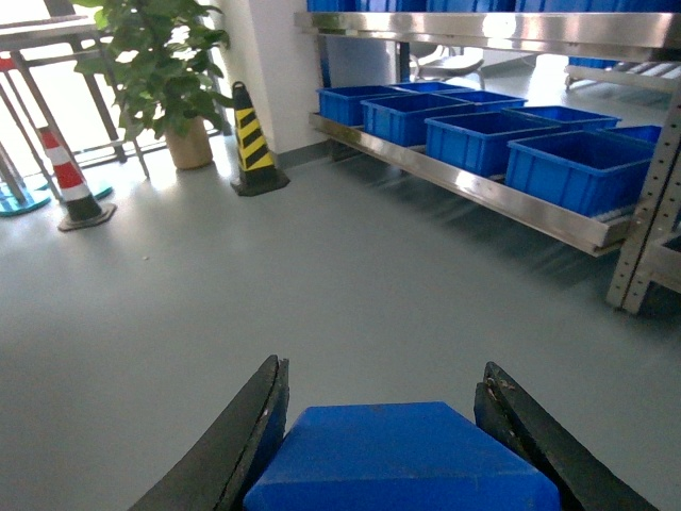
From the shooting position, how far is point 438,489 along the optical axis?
0.069m

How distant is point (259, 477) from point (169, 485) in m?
0.014

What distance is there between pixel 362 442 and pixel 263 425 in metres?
0.020

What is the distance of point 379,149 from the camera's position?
2173 millimetres

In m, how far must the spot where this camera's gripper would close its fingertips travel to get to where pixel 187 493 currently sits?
0.051

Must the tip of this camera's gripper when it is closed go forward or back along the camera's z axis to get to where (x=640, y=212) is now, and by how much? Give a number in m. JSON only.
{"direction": "forward", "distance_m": 1.202}

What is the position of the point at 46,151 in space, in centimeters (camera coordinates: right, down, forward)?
(-163.5, -62.5, 230.7)

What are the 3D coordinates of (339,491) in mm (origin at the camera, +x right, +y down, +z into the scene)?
(-1, 35, 66)

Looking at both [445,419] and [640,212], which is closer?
[445,419]

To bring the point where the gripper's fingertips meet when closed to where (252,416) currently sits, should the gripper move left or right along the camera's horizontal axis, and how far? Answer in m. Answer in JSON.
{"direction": "left", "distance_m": 0.025}

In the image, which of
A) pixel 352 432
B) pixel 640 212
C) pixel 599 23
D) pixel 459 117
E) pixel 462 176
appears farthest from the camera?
pixel 459 117

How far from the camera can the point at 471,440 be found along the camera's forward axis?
0.081m

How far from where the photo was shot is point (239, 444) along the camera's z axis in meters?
0.068

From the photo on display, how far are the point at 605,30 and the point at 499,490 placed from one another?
4.455 ft

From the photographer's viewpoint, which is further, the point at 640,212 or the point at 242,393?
the point at 640,212

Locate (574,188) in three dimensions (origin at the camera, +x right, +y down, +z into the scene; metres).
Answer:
(0.721, -0.251, 1.366)

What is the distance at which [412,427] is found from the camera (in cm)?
8.6

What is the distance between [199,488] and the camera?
2.48 inches

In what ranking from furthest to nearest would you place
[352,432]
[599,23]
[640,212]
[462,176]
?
[462,176]
[640,212]
[599,23]
[352,432]

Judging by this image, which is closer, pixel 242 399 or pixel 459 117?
pixel 242 399

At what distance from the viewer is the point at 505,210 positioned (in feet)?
5.182

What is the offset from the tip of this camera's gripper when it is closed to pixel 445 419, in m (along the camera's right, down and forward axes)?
(0.011, 0.009, -0.012)

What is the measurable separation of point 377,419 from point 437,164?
6.051 ft

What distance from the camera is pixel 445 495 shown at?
69 mm

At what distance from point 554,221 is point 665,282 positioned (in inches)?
14.26

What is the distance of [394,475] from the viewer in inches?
2.69
